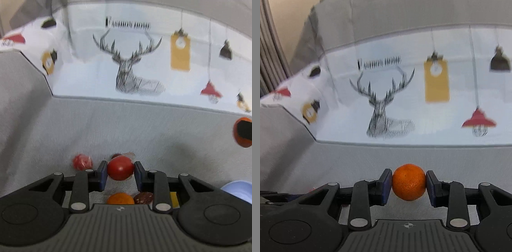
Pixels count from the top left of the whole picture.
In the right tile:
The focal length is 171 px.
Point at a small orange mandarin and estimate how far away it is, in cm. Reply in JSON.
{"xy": [409, 181], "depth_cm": 13.4}
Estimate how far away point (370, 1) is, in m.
0.36
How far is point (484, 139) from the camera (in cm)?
34.0
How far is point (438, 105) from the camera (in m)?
0.41
